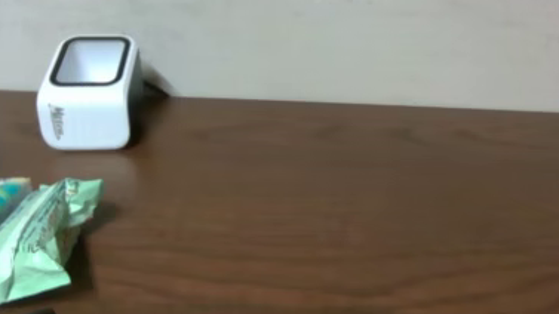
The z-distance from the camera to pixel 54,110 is 479 millimeters.
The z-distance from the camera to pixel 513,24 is 551 millimeters.
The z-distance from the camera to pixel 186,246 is 370 millimeters.
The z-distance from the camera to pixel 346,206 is 416 millimeters.
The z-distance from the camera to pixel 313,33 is 578 millimeters.
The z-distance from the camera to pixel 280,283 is 334 millimeters.
